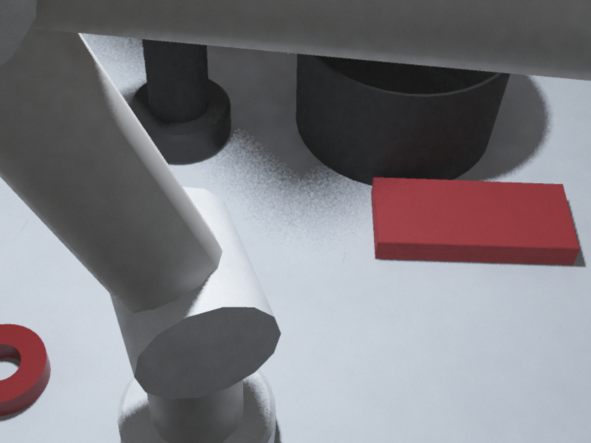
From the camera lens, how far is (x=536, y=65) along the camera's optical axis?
38.9 centimetres

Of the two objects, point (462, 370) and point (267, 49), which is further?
point (462, 370)

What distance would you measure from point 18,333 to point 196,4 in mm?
429

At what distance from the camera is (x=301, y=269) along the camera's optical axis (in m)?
0.751

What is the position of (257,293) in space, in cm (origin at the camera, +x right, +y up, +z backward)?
(-2.1, -4.0, -48.9)

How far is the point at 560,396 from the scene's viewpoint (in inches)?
26.72

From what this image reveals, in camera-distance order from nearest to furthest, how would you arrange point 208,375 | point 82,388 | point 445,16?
point 445,16
point 208,375
point 82,388

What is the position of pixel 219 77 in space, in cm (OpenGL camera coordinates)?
(-7.9, 15.0, -91.4)

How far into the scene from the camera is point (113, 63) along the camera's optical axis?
0.922 meters

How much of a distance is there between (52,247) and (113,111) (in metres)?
0.403

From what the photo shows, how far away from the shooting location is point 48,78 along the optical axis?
1.122 feet

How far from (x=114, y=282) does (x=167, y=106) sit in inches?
14.83

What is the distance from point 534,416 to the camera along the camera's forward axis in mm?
666

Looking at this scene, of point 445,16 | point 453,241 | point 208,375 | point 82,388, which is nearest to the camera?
point 445,16

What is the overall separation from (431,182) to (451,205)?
0.101ft

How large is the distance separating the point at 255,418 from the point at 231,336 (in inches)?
5.97

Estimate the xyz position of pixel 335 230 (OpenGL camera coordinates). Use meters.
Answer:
(0.036, -0.008, -0.781)

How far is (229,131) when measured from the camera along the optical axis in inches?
33.29

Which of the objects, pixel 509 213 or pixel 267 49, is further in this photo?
pixel 509 213

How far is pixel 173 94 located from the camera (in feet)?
2.588

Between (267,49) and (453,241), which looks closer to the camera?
(267,49)

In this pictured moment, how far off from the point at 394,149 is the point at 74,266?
0.963ft

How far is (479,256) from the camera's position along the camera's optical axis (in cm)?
75.7
